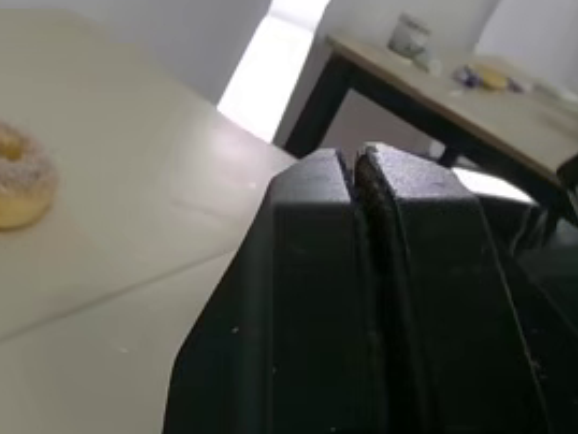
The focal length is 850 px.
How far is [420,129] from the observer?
1.414 meters

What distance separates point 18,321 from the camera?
1.363ft

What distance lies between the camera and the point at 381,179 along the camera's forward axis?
0.270 feet

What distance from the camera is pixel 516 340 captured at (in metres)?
0.065

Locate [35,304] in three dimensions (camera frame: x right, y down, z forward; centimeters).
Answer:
(-12.8, 4.3, 43.3)

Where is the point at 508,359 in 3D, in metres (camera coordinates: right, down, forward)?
(0.016, 0.010, 0.064)

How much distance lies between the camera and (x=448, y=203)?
77mm

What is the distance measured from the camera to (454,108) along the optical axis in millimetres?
1402

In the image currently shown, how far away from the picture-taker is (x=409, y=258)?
6.9 centimetres

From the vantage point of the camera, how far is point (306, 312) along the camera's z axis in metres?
0.065

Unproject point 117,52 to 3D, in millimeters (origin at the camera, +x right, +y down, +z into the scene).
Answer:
(-172, -164, 829)

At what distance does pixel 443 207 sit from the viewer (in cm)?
7.6

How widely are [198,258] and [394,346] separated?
19.16 inches
